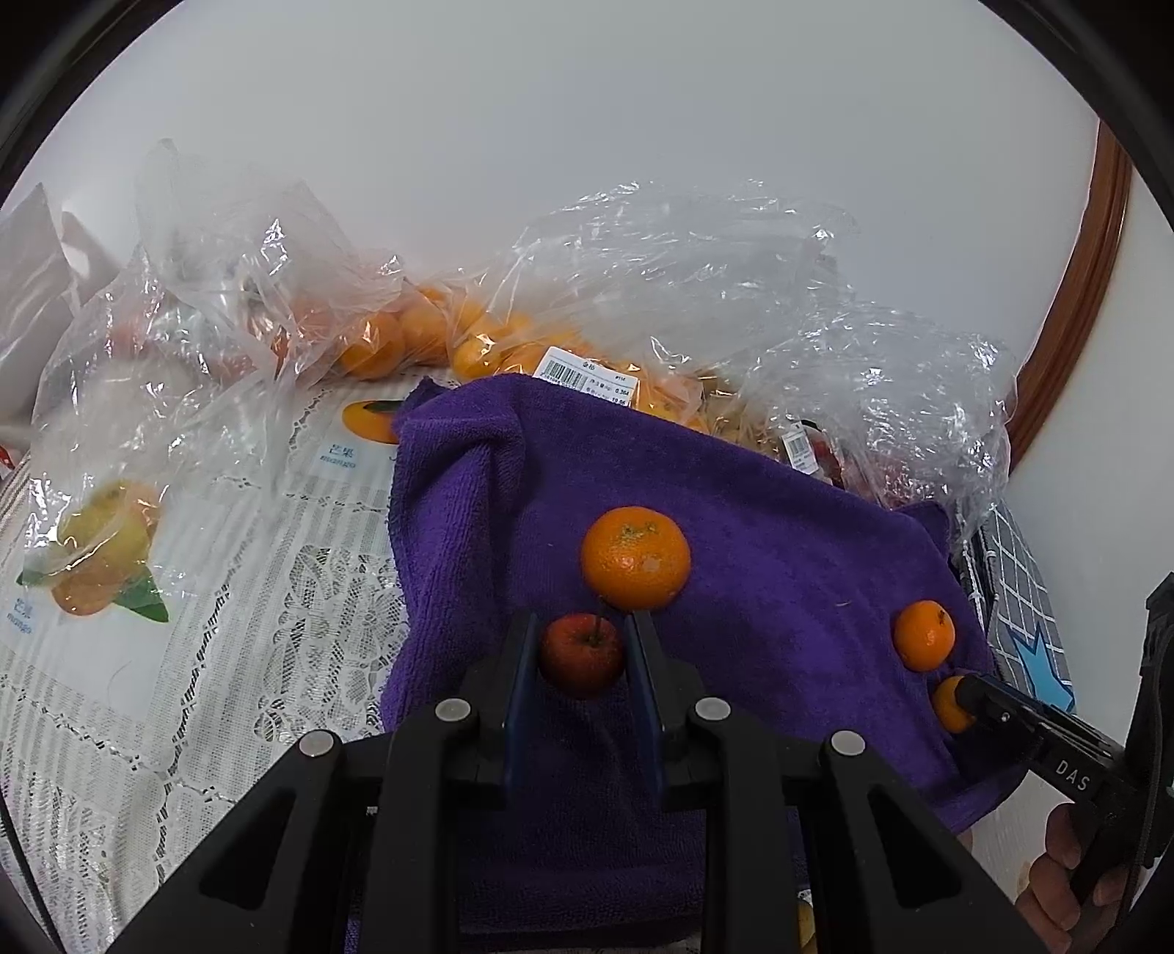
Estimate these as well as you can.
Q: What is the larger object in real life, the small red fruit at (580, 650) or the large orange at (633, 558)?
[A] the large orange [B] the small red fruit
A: [A] the large orange
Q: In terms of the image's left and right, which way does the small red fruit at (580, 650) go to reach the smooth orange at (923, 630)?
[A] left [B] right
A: [B] right
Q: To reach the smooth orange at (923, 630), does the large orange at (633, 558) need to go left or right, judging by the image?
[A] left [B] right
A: [B] right
